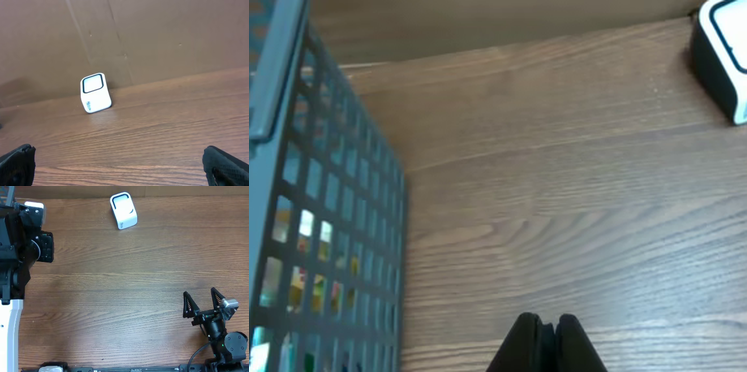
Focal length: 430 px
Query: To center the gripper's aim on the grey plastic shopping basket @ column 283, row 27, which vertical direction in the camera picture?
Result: up
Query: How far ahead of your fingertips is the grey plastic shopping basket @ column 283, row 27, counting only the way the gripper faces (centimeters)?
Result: 17.8
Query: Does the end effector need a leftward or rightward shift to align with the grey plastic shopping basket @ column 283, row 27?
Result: left
